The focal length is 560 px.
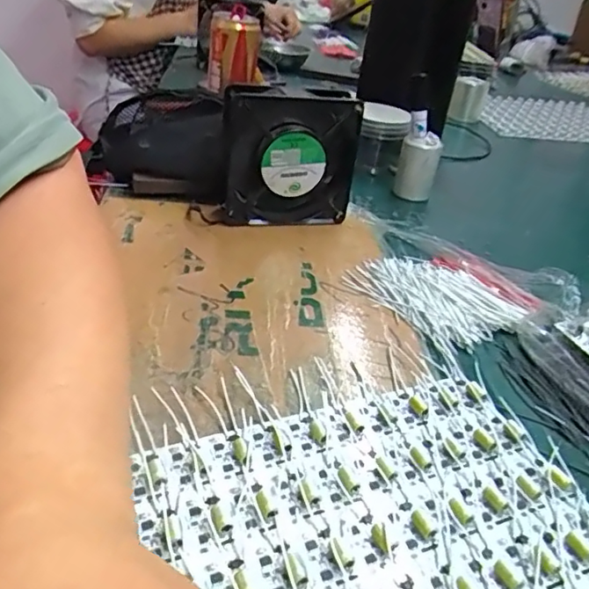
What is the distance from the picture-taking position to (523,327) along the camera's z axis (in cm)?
42.5

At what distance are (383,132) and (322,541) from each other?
0.505m

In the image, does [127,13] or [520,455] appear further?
[127,13]

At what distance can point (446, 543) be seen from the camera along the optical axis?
0.268 metres

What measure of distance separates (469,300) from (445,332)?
5.1 cm

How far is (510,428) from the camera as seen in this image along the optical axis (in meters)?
0.332

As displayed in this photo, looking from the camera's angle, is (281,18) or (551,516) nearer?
(551,516)

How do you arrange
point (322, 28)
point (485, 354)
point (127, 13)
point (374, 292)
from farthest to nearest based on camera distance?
point (322, 28)
point (127, 13)
point (374, 292)
point (485, 354)

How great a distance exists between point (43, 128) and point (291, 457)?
211 mm

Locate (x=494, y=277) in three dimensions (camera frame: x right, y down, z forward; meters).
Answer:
(0.171, -0.015, 0.479)

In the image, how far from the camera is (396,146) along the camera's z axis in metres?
0.738

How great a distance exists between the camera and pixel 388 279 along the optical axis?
46.0 centimetres

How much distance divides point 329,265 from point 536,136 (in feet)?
1.987

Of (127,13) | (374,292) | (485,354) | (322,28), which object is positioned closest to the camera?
(485,354)

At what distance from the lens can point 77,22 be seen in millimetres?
1230

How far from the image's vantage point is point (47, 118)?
0.930ft

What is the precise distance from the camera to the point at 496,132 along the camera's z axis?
90.8 cm

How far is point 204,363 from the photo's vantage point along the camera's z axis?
36.2cm

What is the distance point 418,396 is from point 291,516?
120mm

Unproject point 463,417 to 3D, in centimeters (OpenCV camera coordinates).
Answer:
(10.3, 7.5, 34.2)

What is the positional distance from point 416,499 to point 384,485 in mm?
17

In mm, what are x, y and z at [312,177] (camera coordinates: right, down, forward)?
(17, -109, 520)
